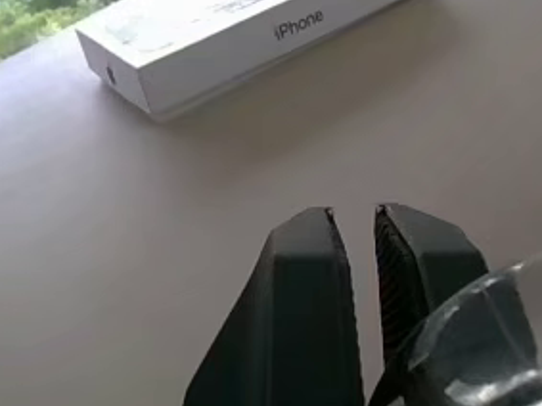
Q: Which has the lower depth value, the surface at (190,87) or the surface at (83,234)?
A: surface at (83,234)
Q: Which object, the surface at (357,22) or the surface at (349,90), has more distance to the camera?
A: surface at (357,22)
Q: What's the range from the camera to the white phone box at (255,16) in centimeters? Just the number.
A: 37
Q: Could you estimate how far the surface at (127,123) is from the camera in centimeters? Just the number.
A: 38
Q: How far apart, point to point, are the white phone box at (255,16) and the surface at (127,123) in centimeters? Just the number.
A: 8
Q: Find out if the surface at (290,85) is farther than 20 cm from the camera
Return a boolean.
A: True
